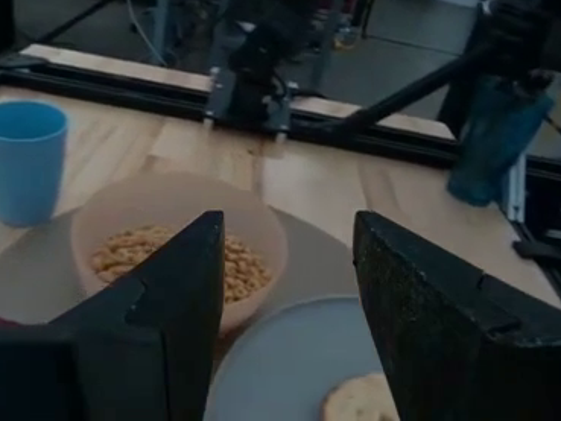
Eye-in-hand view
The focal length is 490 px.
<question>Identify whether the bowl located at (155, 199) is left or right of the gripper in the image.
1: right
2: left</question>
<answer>2: left</answer>
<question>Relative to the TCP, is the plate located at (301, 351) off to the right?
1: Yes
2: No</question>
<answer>1: Yes</answer>
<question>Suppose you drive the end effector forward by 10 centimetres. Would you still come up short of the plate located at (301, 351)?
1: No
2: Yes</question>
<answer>2: Yes</answer>
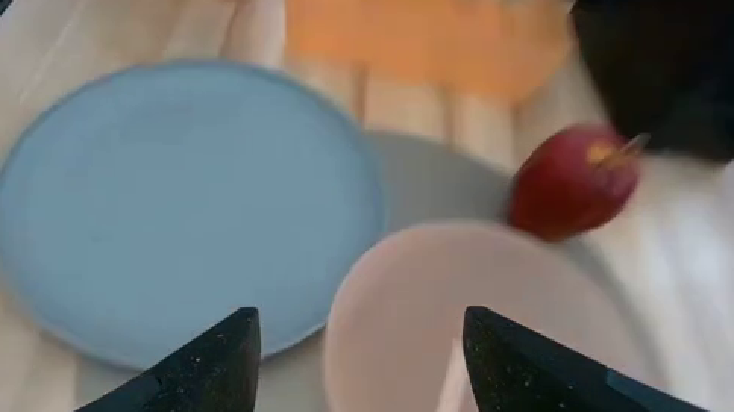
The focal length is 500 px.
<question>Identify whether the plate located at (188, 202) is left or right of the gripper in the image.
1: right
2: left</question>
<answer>2: left</answer>
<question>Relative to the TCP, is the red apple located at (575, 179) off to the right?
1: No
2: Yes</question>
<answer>2: Yes</answer>
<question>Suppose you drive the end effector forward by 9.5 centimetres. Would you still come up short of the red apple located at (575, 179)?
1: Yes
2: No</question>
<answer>1: Yes</answer>
